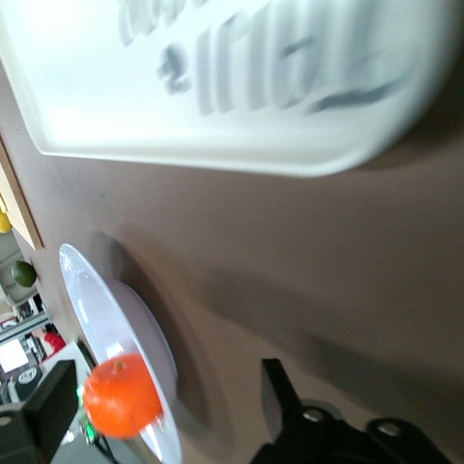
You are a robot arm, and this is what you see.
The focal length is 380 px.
Prompt: Tell me how the hand must move, in its own frame, to be at the orange located at [121, 398]. Answer in a sentence.
Response: Seen from the gripper's frame, the fingertips reach the orange located at [121, 398] by moving 47mm to the left, 90mm down and 130mm forward.

